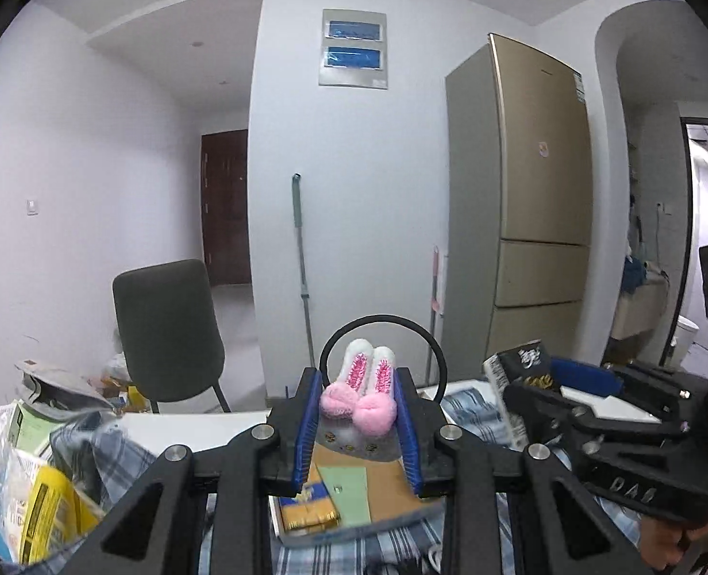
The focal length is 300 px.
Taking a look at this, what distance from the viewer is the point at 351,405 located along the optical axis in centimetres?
10.2

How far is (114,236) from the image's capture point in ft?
5.583

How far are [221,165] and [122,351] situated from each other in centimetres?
271.2

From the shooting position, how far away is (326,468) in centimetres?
31.5

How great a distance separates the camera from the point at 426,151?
127.9 cm

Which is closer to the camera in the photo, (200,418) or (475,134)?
(200,418)

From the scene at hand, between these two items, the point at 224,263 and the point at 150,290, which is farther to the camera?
the point at 224,263

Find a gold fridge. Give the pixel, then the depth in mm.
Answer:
(539, 206), 894 mm

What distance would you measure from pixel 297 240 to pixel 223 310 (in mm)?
2138

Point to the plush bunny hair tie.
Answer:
(359, 403)

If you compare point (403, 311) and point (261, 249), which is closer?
point (261, 249)

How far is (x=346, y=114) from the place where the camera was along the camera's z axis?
1.191 m

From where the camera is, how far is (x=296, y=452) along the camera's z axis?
0.239 feet

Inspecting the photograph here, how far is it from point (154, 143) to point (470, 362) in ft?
10.345

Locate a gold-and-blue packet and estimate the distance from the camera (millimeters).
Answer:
(309, 504), 240 millimeters

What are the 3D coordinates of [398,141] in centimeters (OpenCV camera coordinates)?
(20.6, -68.6, 125.3)

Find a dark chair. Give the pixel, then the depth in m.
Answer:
(169, 331), 0.859 m

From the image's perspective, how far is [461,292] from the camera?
1281 mm

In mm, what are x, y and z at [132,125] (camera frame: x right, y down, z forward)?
(-1870, -1398, 1681)

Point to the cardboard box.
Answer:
(357, 492)

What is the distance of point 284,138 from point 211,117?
3090 millimetres

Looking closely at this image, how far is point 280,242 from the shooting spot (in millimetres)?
1304
